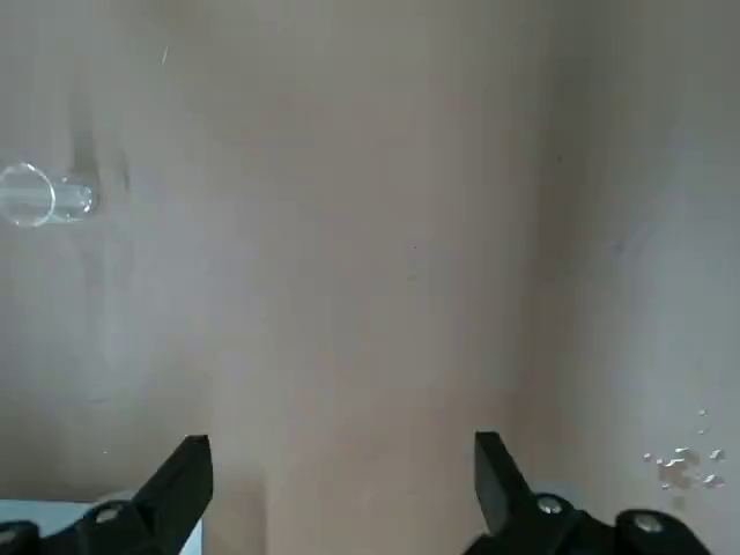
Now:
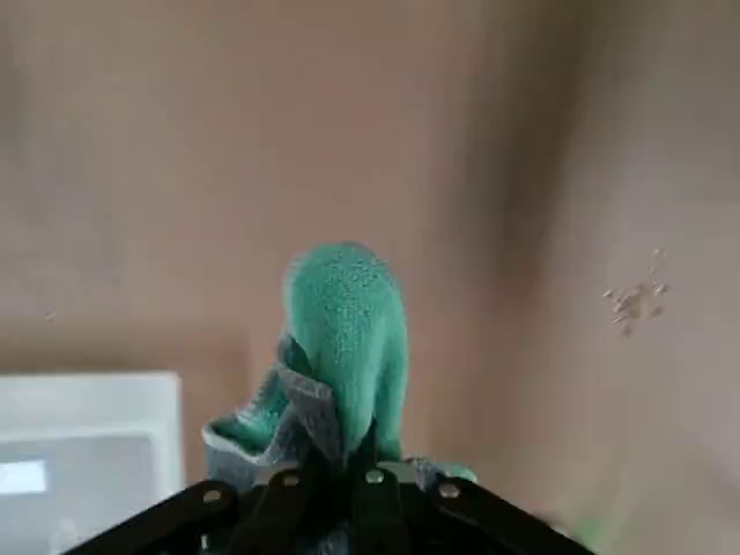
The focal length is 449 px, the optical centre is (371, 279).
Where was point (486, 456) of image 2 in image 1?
out of view
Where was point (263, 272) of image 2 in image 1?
[280, 421]
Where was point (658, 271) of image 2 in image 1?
[707, 435]
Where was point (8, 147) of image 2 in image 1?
[91, 317]
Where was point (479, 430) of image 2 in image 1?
out of view
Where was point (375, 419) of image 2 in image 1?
moved
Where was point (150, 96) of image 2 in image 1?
[194, 276]
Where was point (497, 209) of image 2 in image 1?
[507, 369]
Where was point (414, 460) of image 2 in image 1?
out of view
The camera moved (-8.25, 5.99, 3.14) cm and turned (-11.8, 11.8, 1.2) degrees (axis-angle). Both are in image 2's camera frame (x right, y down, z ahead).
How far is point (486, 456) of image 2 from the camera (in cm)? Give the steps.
Match in image 1: out of view, so can't triangulate
Depth by eye ≈ 54.9 cm
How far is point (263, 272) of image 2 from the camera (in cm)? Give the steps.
Match in image 1: (280, 421)
Lens distortion: small
With the camera's turn undone = (280, 421) rotated by (11.8, -11.8, -1.2) degrees = (186, 333)
Shift in x = 186 - 263 = -77 px
Pixels from centre = 186 - 371 = -185 px
Depth = (focal length * move right - pixels from centre * move ahead) / shift = (449 * (-8.25) - (-185) * 3.14) / (-77) = (-3704.25 - (-580.9)) / (-77) = -3123.35 / (-77) = 40.6 cm
